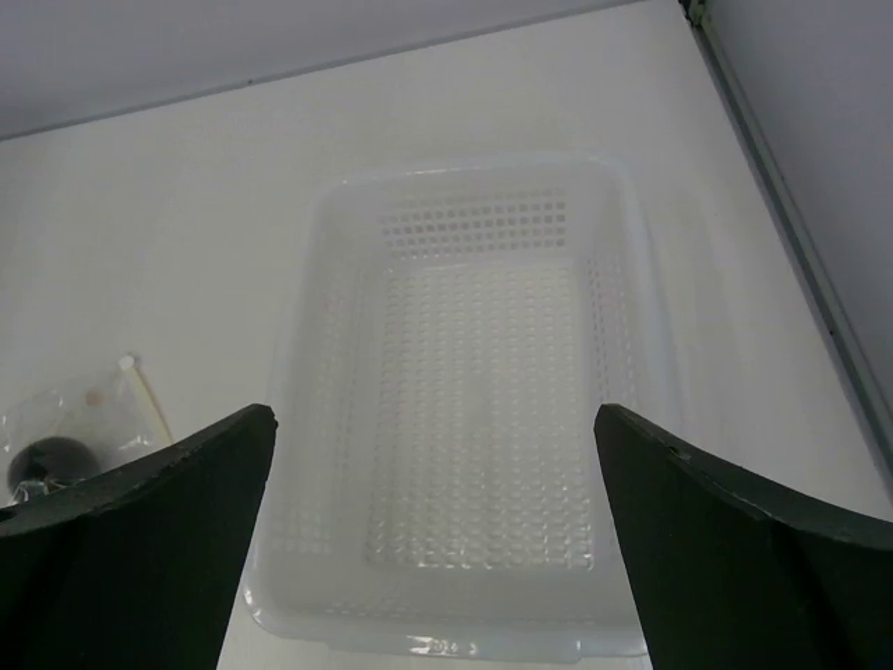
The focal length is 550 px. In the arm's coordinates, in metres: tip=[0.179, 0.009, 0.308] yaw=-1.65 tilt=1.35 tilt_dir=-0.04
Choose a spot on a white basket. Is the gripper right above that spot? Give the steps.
White basket: pixel (479, 303)
Where the gripper would land: (508, 542)
Offset right in the picture ≈ -0.016 m
Offset up in the picture ≈ 0.208 m
Picture right, in the arm's axes = (cos(yaw), sin(yaw)) = (cos(-1.65), sin(-1.65)) = (-0.079, -0.997)
Picture up, in the arm's axes = (-sin(yaw), cos(yaw)) = (0.997, -0.079)
Move = offset right × picture right + offset up × picture up = -0.016 × (-0.079, -0.997) + 0.208 × (0.997, -0.079) = (0.209, 0.000) m
New position = tip + move = (0.179, 0.009) + (0.209, 0.000) = (0.388, 0.009) m
Length of the move = √(0.209² + 0.000²) = 0.209 m
Lined up (within 0.02 m)? 0.209 ≥ 0.02, so no
